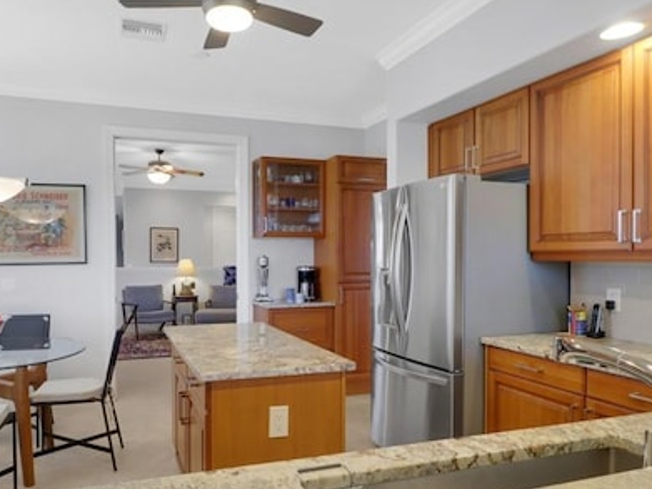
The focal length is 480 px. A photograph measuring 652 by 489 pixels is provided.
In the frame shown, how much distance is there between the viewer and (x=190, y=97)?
14.2ft

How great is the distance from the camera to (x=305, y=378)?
193 centimetres

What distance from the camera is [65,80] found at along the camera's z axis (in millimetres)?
3831

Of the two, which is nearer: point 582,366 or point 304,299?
point 582,366

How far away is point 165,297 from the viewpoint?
8.30 metres

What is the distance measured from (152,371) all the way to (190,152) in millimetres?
2982

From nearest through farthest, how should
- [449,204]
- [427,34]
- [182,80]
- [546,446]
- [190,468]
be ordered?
[546,446] < [190,468] < [449,204] < [427,34] < [182,80]

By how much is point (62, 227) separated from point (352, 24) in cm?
290

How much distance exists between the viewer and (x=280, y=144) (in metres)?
4.92

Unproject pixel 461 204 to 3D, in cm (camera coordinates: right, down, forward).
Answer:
(68, -20, 261)

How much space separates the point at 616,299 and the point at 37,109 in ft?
14.6

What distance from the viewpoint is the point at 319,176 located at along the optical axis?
4900mm

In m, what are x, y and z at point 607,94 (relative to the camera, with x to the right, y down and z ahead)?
(1.29, -0.69, 2.44)

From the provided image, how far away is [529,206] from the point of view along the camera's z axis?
2816 mm

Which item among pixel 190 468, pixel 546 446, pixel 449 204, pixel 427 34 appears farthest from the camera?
pixel 427 34

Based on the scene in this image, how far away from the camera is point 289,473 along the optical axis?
2.79 ft

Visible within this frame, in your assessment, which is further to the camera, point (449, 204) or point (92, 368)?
point (92, 368)

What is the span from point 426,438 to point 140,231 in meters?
7.20

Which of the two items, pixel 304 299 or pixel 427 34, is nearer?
pixel 427 34

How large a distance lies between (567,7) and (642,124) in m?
0.61

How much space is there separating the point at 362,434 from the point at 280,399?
1.83 m

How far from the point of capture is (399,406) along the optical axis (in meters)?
2.89

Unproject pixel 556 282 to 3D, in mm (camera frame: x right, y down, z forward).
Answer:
(1294, 229, 2914)
